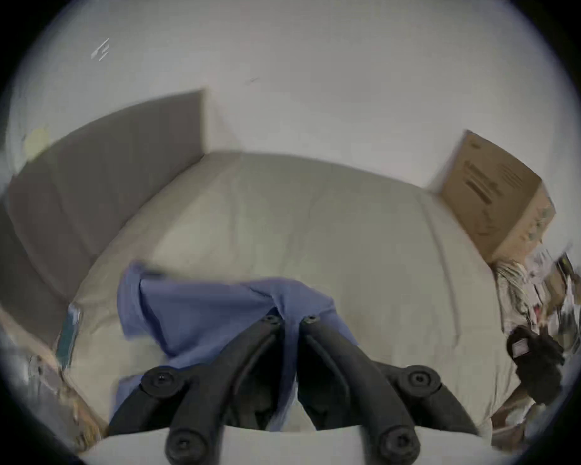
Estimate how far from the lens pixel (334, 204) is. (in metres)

Close to 0.608 metres.

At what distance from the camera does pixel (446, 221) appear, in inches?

I'd say 26.1 inches.

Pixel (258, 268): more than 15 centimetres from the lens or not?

yes

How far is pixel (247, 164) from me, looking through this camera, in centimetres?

It's 78.5 centimetres away.

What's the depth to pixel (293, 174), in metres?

It's 0.743 metres away.

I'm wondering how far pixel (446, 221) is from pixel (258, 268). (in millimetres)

893 millimetres or so.

